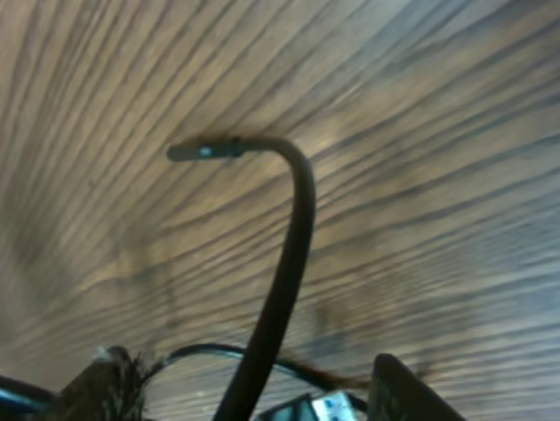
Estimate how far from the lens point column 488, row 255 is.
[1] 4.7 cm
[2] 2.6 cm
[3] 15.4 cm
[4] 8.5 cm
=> 3
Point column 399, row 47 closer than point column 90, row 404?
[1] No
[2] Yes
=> 1
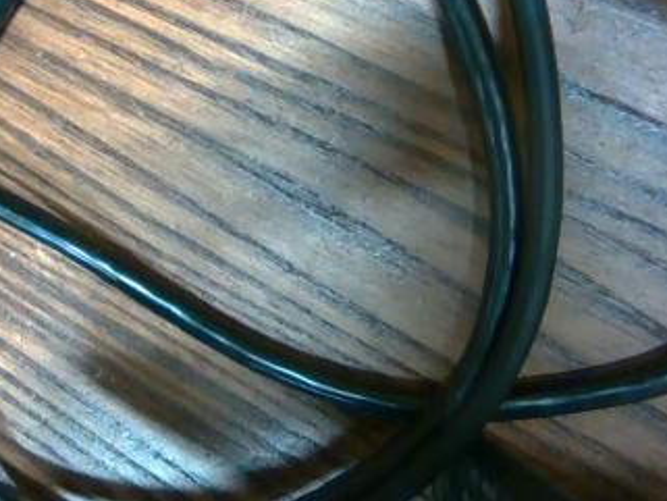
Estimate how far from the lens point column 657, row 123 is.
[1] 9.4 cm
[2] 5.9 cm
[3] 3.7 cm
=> 1
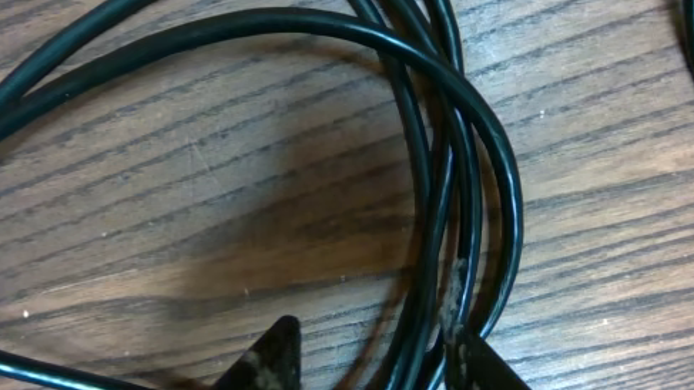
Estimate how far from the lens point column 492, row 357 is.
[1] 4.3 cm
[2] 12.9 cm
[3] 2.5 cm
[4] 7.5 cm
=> 4
